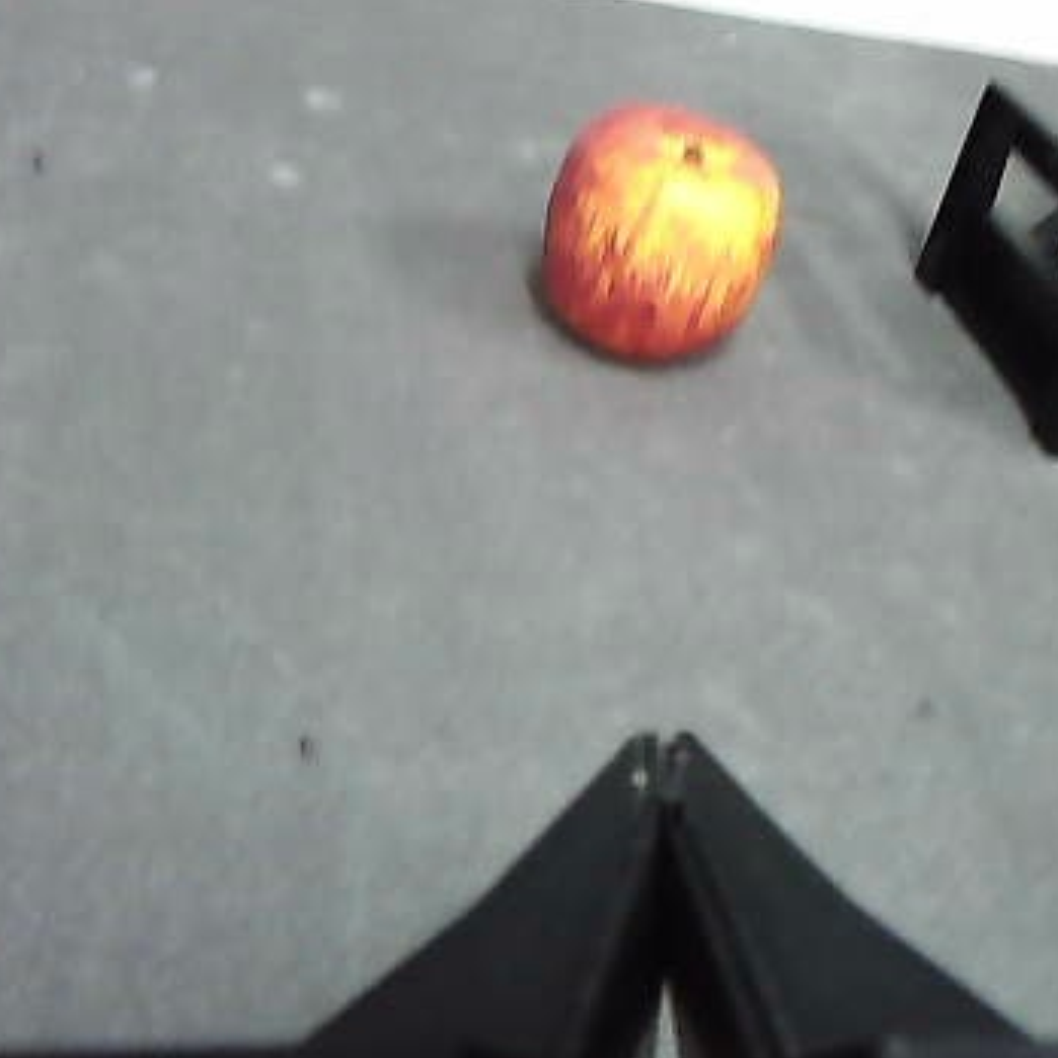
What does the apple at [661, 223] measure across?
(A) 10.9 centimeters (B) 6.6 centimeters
B

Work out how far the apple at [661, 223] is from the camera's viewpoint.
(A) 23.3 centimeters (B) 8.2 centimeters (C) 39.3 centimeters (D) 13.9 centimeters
C

